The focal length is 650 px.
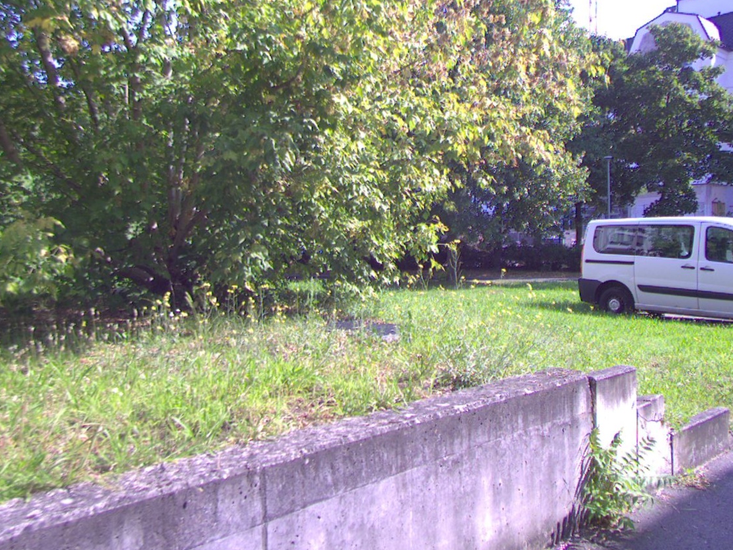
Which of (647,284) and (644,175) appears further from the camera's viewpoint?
(644,175)

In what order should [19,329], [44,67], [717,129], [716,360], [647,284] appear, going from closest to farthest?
[19,329], [44,67], [716,360], [647,284], [717,129]

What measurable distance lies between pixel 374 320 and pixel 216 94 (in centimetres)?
230

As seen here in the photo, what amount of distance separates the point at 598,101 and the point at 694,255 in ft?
62.3

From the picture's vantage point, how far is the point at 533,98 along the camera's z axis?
631cm

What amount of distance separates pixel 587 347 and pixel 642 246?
6442 mm

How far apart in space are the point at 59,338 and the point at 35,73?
2789 mm

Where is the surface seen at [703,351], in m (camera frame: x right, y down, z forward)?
(3.78, 0.82, 7.49)

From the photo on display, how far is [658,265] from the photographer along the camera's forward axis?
39.2 ft

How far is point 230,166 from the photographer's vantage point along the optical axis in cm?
453

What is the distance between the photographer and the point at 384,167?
679cm

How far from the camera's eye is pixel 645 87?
27.7 m

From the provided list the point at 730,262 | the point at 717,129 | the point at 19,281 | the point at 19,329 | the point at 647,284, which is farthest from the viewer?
the point at 717,129

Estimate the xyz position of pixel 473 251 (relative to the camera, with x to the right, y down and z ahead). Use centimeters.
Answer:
(496, -110, 3060)

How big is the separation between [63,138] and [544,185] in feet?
51.0

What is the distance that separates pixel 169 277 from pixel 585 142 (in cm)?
2297

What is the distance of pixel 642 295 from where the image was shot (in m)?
12.3

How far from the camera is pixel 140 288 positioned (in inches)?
235

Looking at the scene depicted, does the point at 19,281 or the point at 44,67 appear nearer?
the point at 19,281

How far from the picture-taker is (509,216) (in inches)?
946

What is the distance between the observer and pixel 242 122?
457cm

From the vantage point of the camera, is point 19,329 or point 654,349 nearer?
point 19,329

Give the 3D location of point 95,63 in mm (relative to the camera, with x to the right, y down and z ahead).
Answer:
(-1872, -1410, 4373)
